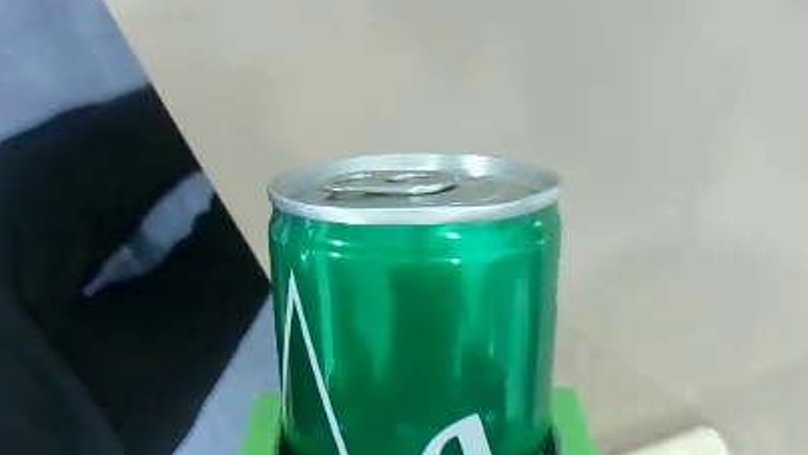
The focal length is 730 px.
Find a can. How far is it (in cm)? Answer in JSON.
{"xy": [416, 263], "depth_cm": 10.5}
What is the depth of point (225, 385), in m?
1.659
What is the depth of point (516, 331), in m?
0.112
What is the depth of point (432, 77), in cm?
42.0
